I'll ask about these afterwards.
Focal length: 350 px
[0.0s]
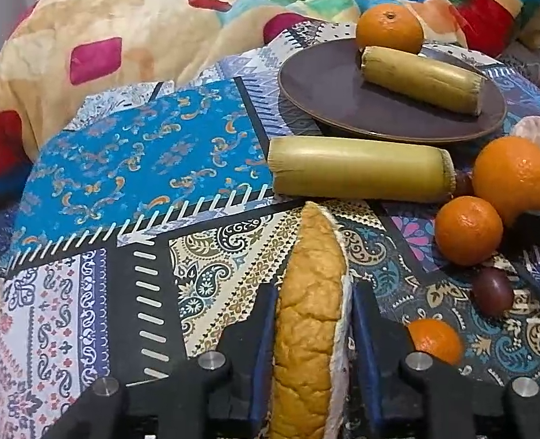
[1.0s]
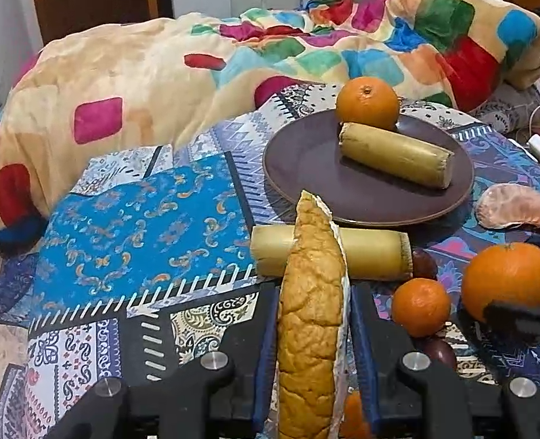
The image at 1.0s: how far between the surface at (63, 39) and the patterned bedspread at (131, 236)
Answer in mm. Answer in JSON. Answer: {"value_mm": 700}
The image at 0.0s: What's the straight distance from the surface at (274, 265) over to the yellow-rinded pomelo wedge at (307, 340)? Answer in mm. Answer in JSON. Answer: {"value_mm": 82}
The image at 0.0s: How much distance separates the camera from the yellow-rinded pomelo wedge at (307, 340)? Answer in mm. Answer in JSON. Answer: {"value_mm": 99}
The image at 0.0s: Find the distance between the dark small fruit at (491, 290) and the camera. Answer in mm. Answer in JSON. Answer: {"value_mm": 139}
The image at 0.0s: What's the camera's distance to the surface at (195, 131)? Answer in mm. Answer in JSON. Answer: {"value_mm": 261}
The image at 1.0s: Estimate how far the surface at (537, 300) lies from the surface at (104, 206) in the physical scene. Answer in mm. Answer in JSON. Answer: {"value_mm": 355}
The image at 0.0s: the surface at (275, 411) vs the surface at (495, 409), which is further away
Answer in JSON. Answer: {"value": "surface at (275, 411)"}
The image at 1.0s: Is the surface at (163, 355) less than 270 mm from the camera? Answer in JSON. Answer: {"value": true}
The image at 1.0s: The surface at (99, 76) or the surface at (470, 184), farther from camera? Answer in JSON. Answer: {"value": "surface at (99, 76)"}
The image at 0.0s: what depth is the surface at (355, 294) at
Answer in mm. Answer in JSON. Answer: {"value_mm": 111}
